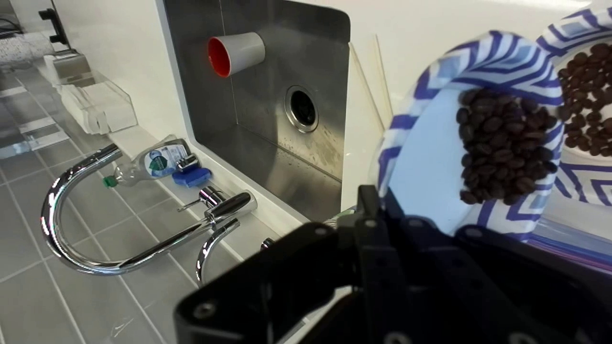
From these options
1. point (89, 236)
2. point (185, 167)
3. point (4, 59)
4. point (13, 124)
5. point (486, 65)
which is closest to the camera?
point (486, 65)

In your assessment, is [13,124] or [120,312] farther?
[13,124]

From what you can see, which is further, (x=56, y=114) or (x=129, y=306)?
(x=56, y=114)

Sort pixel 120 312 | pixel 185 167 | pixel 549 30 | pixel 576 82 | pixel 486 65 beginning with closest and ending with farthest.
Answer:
pixel 486 65 < pixel 549 30 < pixel 576 82 < pixel 120 312 < pixel 185 167

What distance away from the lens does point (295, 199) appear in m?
0.853

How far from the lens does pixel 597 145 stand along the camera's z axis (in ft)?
0.961

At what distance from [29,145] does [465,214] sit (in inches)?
55.29

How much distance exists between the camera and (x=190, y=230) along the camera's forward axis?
2.476 ft

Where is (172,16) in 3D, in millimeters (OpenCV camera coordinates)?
(-321, -373, 830)

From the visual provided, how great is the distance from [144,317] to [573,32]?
0.751 m

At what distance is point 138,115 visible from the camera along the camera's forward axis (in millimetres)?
1207

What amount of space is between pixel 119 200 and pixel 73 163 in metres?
0.286

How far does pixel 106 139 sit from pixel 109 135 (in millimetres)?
17

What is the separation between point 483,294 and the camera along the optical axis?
0.084m

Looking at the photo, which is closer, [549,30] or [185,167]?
[549,30]

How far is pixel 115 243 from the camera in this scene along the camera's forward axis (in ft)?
2.650

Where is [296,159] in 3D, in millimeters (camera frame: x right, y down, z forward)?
(-32, -36, 940)

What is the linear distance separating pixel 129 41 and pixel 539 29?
1017 mm

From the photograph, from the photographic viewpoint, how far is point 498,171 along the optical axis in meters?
0.191

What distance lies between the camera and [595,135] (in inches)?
11.43

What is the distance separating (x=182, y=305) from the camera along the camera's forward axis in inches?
3.40

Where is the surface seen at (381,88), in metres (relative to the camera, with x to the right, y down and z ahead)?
(0.089, -0.104, 0.430)

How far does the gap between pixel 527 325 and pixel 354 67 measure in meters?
0.410
